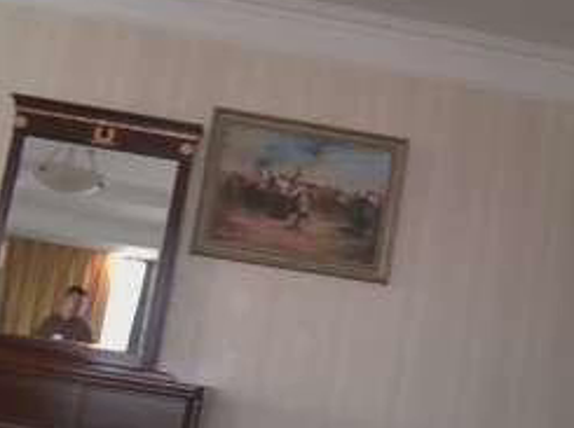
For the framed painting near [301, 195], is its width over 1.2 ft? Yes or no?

yes

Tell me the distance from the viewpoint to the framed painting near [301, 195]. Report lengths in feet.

around 12.4 ft

